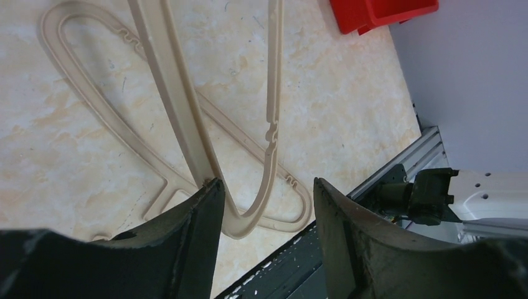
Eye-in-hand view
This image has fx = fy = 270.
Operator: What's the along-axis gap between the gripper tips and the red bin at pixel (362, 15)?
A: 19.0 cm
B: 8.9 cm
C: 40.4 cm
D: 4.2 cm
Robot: C: 40.4 cm
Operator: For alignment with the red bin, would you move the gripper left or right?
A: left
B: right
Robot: B: right
